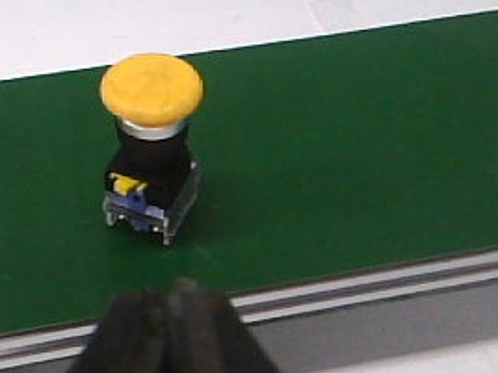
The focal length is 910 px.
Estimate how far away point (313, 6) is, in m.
0.609
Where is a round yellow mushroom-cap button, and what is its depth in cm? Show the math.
Position in the image: (149, 90)
Endpoints: (101, 90), (201, 90)
Apparent size = 201 - 101 = 100 px
Real size ≈ 3.7 cm
Depth = focal length × real size / apparent size = 910 × 3.7 / 100 = 33.7 cm
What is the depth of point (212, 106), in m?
0.437
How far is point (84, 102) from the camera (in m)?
0.439
